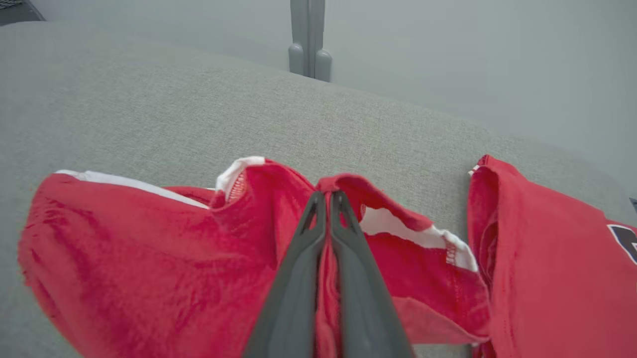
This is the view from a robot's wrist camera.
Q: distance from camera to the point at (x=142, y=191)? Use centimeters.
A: 17.7 cm
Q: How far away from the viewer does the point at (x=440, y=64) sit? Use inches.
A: 20.3 in
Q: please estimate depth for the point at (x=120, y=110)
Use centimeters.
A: 27.4 cm
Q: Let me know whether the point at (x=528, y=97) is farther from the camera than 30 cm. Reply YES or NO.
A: YES
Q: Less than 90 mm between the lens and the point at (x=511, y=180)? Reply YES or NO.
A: NO
